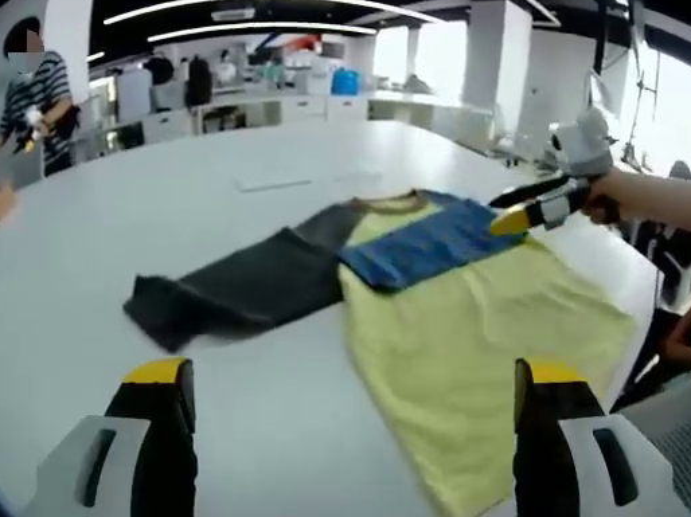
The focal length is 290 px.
Is the spot at (524, 235) at a shallower depth than the spot at (476, 54)?
A. No
B. Yes
=> B. Yes
Work out how far the shirt at (475, 331) is from the camera's viewpoint.
A. 0.256 m
B. 0.737 m
C. 1.251 m
D. 0.434 m
=> A. 0.256 m
Please tell me the depth of the spot at (272, 124) as seen from the camera.
A. 9.586 m
B. 1.274 m
C. 2.497 m
D. 4.893 m
=> C. 2.497 m
So is the spot at (191, 105) further from the camera than 0.89 m, would you say?
A. Yes
B. No
=> A. Yes
Who's closer to the camera, the spot at (463, 96) or the white table at (110, 234)?
A. the spot at (463, 96)
B. the white table at (110, 234)
=> B. the white table at (110, 234)
Depth of the spot at (299, 398) from the viewer?
A. 0.095 m
B. 0.199 m
=> B. 0.199 m
the depth at the spot at (235, 277)?
A. 0.213 m
B. 0.303 m
=> B. 0.303 m
Estimate, in the real 3D scene, the distance from the white table at (110, 234) to the spot at (476, 54).
A. 4.620 m
B. 2.608 m
C. 8.185 m
=> A. 4.620 m
